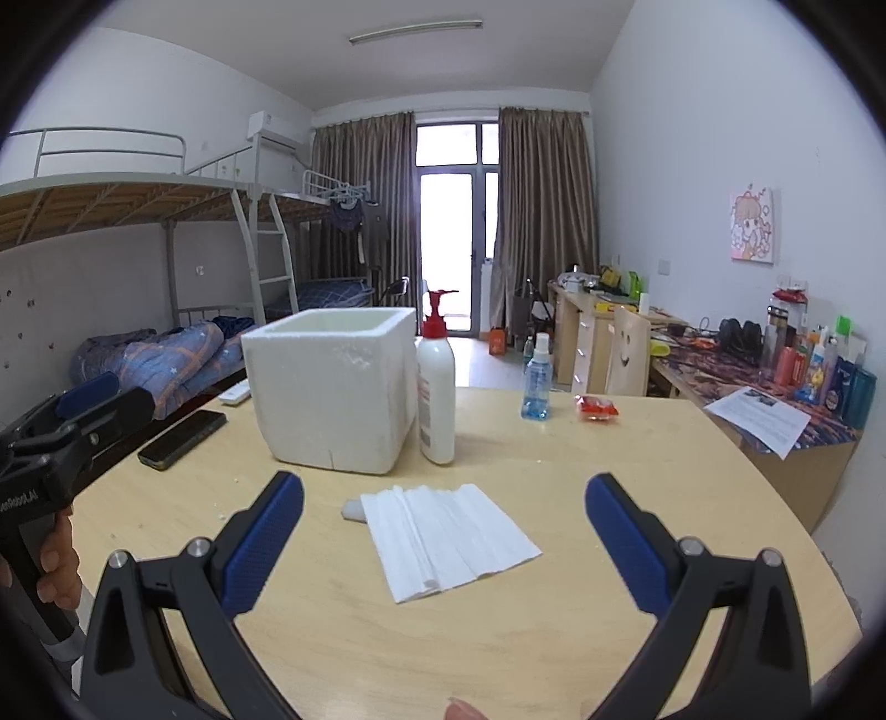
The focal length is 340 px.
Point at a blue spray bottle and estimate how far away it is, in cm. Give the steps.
Location: (536, 382)
Opposite edges: (534, 420), (543, 332)
Apparent size = √((543 - 534)² + (420 - 332)²) = 88 px
Physical size ≈ 13.2 cm
Distance from the camera = focal length × physical size / apparent size = 340 × 13.2 / 88 = 51.0 cm
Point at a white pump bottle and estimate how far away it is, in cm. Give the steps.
Location: (436, 388)
Opposite edges: (434, 291), (438, 464)
Apparent size = √((438 - 434)² + (464 - 291)²) = 173 px
Physical size ≈ 19.6 cm
Distance from the camera = focal length × physical size / apparent size = 340 × 19.6 / 173 = 38.5 cm
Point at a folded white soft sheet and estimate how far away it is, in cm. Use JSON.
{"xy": [449, 540], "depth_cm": 27.0}
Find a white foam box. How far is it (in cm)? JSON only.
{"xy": [333, 385], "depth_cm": 33.4}
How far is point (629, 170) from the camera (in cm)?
205.4
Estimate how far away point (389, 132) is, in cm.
314.7
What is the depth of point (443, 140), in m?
3.268
